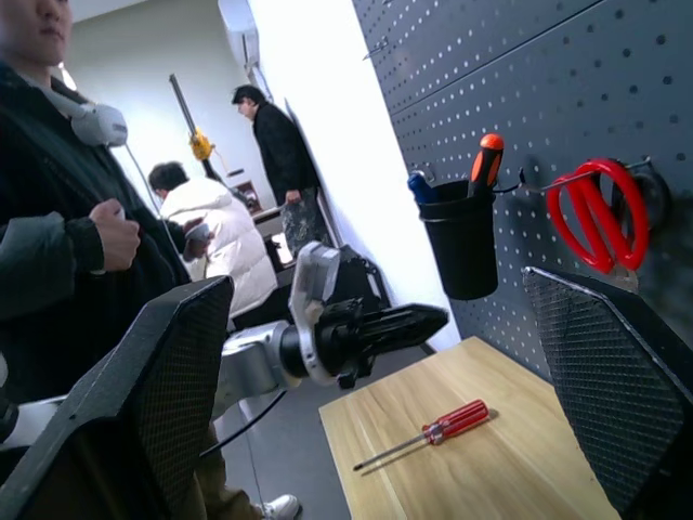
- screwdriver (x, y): [430, 431]
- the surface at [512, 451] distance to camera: 46.4 centimetres
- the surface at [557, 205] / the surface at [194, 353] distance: 34.9 centimetres
